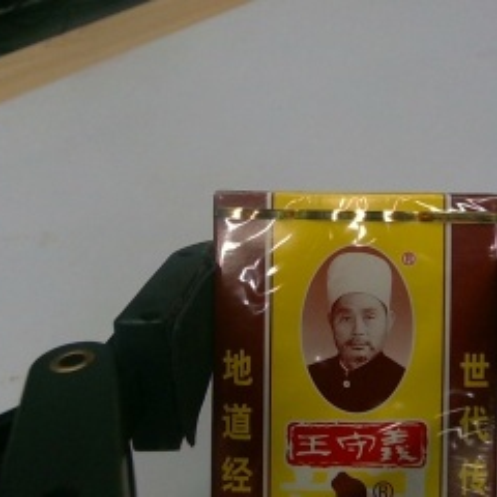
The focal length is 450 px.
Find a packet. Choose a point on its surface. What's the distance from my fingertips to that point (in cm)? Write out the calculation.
Where the fingertips would meet: at (347, 278), depth ≈ 11.4 cm
Packet: at (355, 394), depth ≈ 8.2 cm
Forward = object depth - fingertip depth = 8.2 - 11.4 = -3.2 cm
Right of the fingertips ≈ -0.1 cm
Down from the fingertips ≈ 1.9 cm
Straight-line distance = √(forward² + right² + down²) = √((-3.2)² + (-0.1)² + 1.9²) = 3.7 cm
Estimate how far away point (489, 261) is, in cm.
8.3
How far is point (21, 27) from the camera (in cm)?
148.6
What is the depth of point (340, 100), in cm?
27.6
